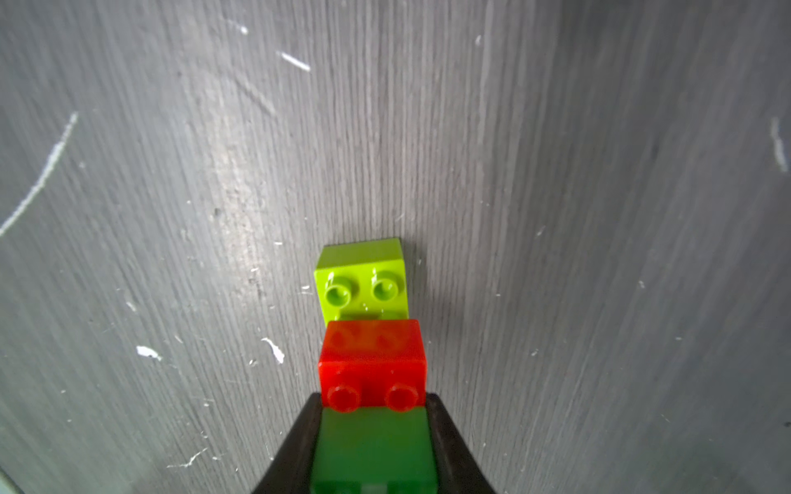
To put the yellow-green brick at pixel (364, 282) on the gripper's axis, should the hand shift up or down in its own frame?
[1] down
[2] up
2

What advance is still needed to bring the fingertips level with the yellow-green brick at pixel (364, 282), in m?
0.018m

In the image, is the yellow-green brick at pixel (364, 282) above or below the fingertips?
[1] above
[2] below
1

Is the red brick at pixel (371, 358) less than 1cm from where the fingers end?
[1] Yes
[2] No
2

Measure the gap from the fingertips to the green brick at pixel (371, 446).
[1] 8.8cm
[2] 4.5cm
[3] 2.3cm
3

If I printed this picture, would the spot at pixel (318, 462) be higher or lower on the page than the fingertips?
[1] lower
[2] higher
1

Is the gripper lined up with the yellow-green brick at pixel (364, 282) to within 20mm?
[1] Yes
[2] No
2

